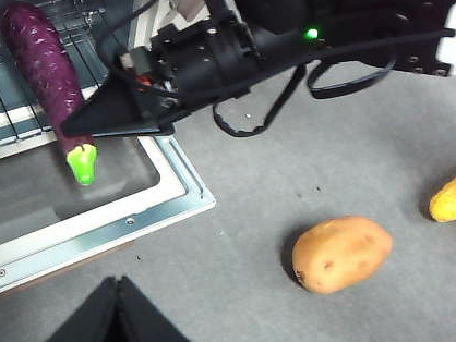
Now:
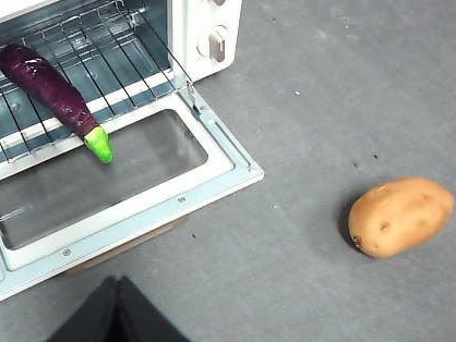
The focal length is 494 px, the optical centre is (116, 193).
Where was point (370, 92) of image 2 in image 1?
[316, 122]
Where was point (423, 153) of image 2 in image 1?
[362, 189]
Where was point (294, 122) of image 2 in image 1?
[243, 146]
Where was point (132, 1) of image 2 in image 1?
[92, 0]
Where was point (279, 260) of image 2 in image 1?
[223, 290]
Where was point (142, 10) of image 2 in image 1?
[102, 10]
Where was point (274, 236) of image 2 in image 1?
[219, 264]
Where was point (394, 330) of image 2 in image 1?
out of view
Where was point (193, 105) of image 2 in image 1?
hidden
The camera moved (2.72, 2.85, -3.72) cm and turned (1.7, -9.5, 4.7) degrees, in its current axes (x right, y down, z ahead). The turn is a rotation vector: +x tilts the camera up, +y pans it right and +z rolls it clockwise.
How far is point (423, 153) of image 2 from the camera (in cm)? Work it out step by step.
In image 1: (362, 189)
Lens distortion: small
Without the rotation = (362, 189) rotated by (-1.7, 9.5, -4.7) degrees = (474, 178)
Parallax in x = 474 - 423 = 51 px
Pixels from centre = 474 - 116 = 358 px
Depth = (focal length × move right - pixels from centre × move ahead) / parallax = (494 × 2.72 - 358 × (-3.72)) / 51 = (1343.68 - (-1331.76)) / 51 = 2675.44 / 51 = 52.5 cm
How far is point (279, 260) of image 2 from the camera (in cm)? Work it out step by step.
In image 1: (223, 290)
Lens distortion: small
Without the rotation = (223, 290) rotated by (-1.7, 9.5, -4.7) degrees = (323, 298)
Parallax in x = 323 - 279 = 44 px
Pixels from centre = 323 - 116 = 207 px
Depth = (focal length × move right - pixels from centre × move ahead) / parallax = (494 × 2.72 - 207 × (-3.72)) / 44 = (1343.68 - (-770.04)) / 44 = 2113.72 / 44 = 48.0 cm
